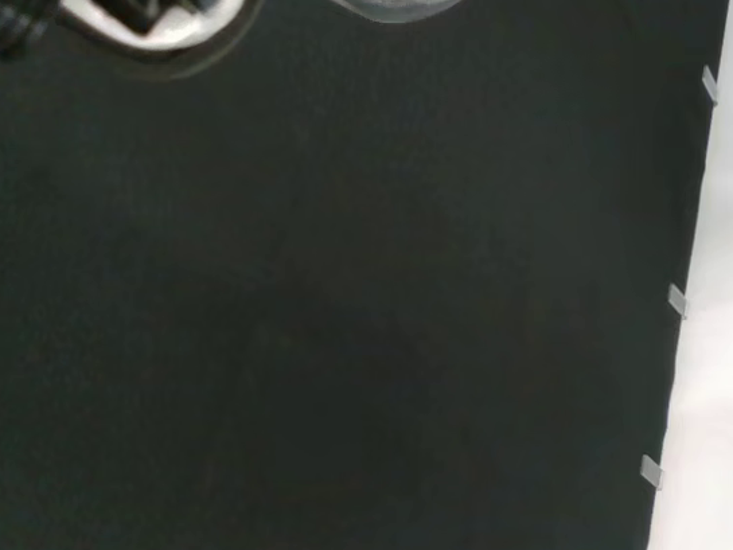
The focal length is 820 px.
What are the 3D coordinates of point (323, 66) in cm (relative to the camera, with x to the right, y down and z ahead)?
(-2.2, -10.9, 43.1)

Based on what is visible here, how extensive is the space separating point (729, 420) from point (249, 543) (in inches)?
20.12

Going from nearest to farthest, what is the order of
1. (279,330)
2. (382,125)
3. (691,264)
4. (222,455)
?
(222,455)
(279,330)
(382,125)
(691,264)

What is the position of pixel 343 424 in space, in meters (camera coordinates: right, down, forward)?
(-0.012, 0.079, 0.434)

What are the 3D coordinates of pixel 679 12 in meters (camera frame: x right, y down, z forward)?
(0.310, -0.260, 0.823)

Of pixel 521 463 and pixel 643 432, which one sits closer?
pixel 521 463

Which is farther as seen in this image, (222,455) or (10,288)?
(222,455)

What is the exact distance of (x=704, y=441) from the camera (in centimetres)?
73.6

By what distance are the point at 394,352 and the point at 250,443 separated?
4.51 inches

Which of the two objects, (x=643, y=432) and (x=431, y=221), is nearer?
(x=431, y=221)

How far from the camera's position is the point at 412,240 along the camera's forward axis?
1.589ft

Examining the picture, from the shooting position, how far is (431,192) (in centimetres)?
50.0

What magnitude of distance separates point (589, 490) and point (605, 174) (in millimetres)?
257

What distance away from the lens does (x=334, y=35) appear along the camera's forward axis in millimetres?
438

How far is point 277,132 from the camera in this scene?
1.327 ft

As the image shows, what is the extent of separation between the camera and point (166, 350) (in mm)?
351

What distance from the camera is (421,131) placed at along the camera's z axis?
495 mm

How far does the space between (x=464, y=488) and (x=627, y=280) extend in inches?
11.27

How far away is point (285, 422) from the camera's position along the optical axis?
1.319ft

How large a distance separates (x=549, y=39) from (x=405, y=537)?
1.237ft

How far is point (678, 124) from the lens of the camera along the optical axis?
0.813m

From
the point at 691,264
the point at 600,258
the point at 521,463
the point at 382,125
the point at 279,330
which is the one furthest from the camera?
the point at 691,264

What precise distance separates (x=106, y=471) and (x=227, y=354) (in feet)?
0.247
